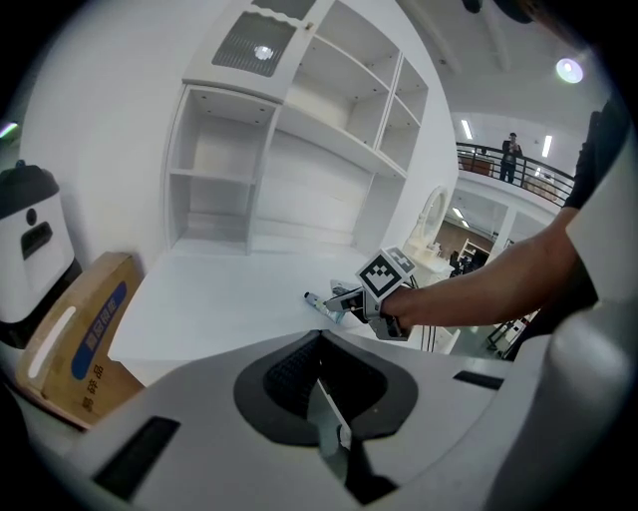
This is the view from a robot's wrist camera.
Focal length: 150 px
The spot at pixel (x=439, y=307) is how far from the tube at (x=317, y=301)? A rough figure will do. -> 26 cm
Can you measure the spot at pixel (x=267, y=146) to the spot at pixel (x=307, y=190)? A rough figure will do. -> 38 cm
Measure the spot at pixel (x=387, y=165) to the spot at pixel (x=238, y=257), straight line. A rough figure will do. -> 76 cm
